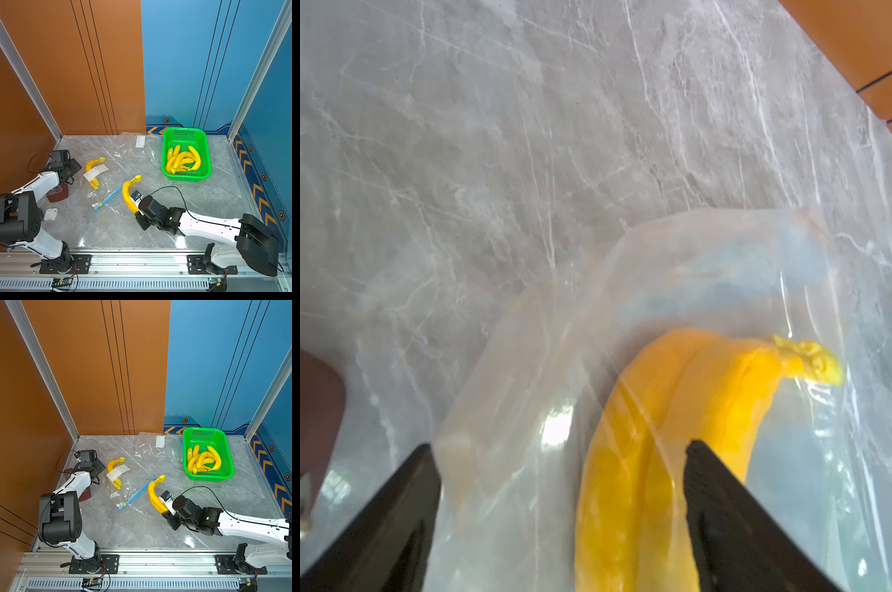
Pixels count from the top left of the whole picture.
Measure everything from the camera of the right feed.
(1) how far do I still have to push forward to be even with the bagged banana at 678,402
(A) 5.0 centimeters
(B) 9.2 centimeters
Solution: (A) 5.0 centimeters
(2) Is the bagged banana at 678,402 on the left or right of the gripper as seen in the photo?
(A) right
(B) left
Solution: (A) right
